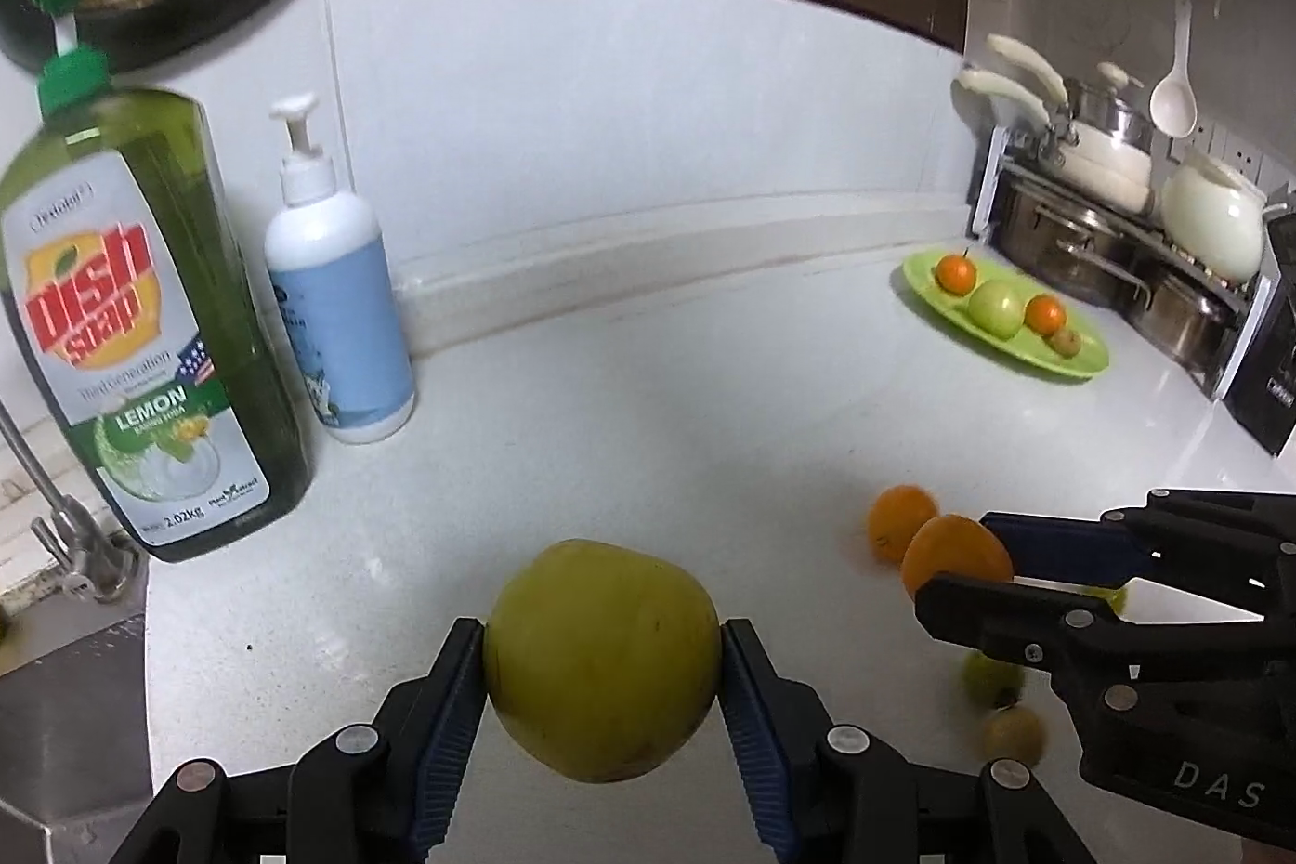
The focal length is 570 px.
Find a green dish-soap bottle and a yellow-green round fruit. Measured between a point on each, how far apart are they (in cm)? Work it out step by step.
Green dish-soap bottle: at (166, 439), depth: about 19.4 cm
Yellow-green round fruit: at (599, 641), depth: about 9.5 cm
Difference in the image plane: about 19.3 cm
Depth difference = 19.4 - 9.5 = 9.9 cm
Straight-line distance = sqrt(difference in the image plane^2 + depth difference^2) = sqrt(19.3^2 + 9.9^2) = 21.7 cm
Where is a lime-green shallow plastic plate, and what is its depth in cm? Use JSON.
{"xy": [1080, 364], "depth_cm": 35.4}
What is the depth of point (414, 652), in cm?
21.0
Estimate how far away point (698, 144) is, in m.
0.377
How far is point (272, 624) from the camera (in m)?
0.217
